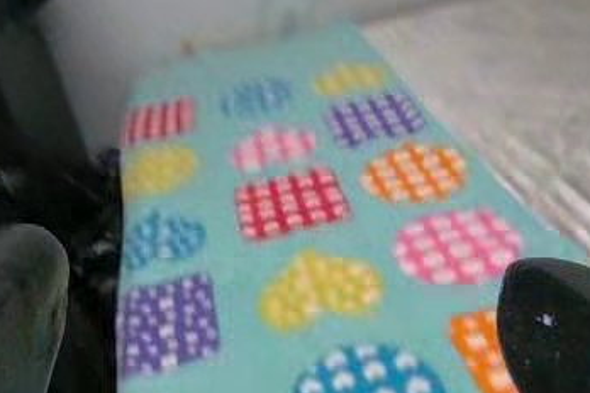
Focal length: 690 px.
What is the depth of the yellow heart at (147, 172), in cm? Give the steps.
True span ≈ 10.7 cm
Endpoints: (122, 177), (195, 163)
Apparent span = √((195 - 122)² + (177 - 163)²) = 74 px
Depth = focal length · true span / apparent span = 690 · 10.7 / 74 = 99.8 cm
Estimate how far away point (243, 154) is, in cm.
96.5
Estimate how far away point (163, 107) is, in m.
1.162
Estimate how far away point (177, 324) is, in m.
0.695
